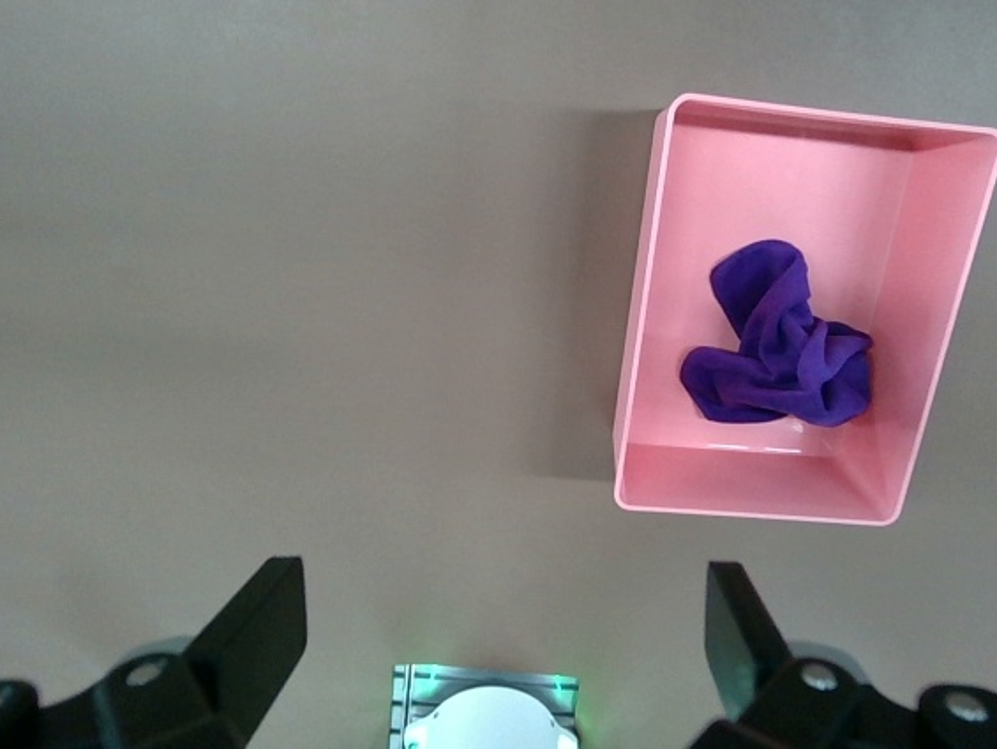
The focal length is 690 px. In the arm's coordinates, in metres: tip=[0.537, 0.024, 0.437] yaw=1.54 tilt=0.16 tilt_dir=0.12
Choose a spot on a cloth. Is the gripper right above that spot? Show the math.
Cloth: pixel (779, 364)
Going straight down, the gripper lands at: (527, 256)
Gap right in the image: about 0.200 m
Gap up in the image: about -0.079 m
Image right, in the arm's axes = (cos(yaw), sin(yaw)) = (cos(1.54), sin(1.54)) = (0.031, 1.000)
Image up, in the arm's axes = (-sin(yaw), cos(yaw)) = (-1.000, 0.031)
Move = gap right * image right + gap up * image up = 0.200 * (0.031, 1.000) + (-0.079) * (-1.000, 0.031) = (0.085, 0.198) m
New position = tip + move = (0.537, 0.024) + (0.085, 0.198) = (0.622, 0.222) m
Length of the move = sqrt(0.085^2 + 0.198^2) = 0.215 m
Lined up (within 0.02 m)? 0.215 >= 0.02, so no
